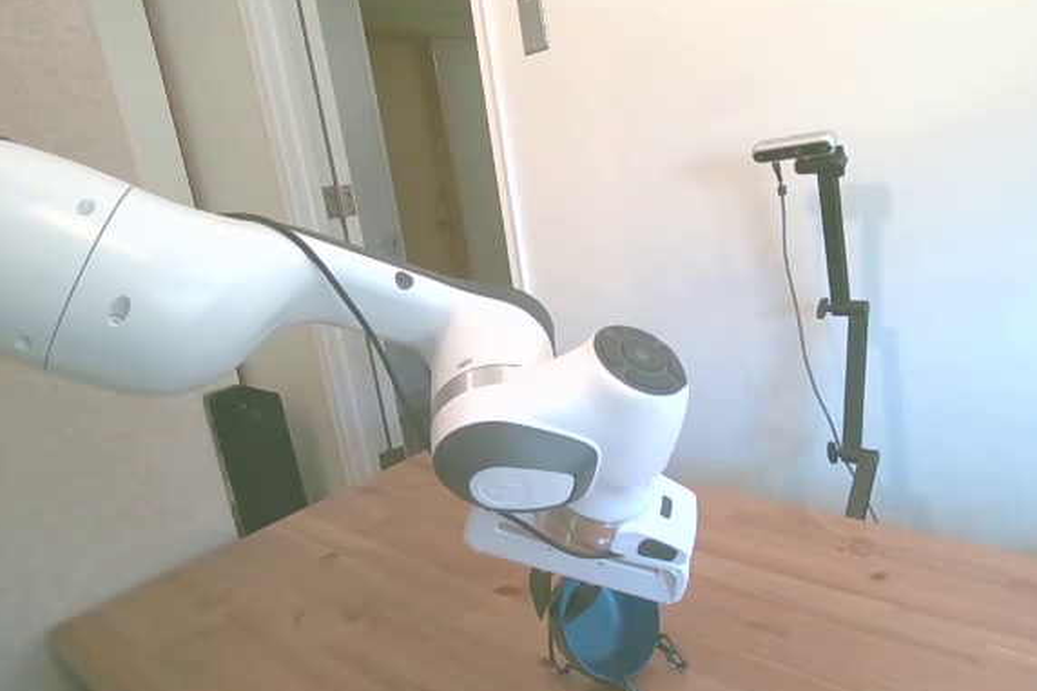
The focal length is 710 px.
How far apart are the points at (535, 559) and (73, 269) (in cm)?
41.1
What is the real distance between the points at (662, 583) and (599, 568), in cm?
5.5
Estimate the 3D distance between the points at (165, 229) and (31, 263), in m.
0.06
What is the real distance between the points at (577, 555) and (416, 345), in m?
0.22
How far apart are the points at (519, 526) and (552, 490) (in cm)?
13.8
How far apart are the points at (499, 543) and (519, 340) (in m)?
0.20
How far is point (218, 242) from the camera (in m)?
0.39
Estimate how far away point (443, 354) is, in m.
0.52
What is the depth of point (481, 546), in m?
0.62
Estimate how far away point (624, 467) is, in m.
0.49
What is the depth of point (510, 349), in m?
0.50
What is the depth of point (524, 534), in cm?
60.2
